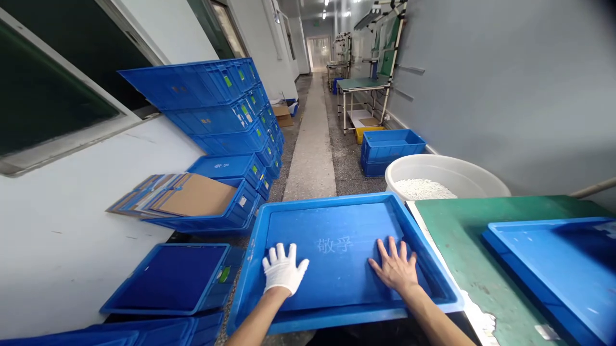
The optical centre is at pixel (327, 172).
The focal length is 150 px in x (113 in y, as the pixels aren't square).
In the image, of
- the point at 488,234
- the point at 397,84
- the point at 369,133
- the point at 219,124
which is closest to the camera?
the point at 488,234

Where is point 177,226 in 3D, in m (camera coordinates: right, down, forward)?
(-1.123, 0.537, 1.155)

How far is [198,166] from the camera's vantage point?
1.369 meters

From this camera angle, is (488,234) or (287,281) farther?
(488,234)

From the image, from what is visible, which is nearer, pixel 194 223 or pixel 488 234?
pixel 488 234

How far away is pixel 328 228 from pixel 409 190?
3.009ft

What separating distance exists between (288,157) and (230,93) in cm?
124.0

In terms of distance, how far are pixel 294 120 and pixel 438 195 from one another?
3.023 metres

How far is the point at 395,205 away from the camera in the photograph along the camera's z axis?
61.6 centimetres

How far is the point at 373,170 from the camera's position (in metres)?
1.766

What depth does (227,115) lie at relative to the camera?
3.775ft

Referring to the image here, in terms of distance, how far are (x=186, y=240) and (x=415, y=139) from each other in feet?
8.638

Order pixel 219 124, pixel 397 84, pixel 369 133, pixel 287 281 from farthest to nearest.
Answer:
pixel 397 84 > pixel 369 133 > pixel 219 124 > pixel 287 281

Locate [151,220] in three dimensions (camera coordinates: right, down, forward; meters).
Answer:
(-1.167, 0.421, 1.023)

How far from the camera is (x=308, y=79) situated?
7.365m

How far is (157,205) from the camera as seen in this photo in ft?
2.992

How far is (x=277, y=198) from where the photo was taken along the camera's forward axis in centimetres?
167.6

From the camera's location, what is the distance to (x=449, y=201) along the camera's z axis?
23.64 inches

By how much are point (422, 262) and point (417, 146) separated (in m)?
1.330

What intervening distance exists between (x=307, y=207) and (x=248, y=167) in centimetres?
96.2

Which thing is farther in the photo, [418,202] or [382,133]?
[382,133]

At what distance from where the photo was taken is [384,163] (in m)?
1.655

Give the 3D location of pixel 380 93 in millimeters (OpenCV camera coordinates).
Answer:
(765, -1533, 2247)
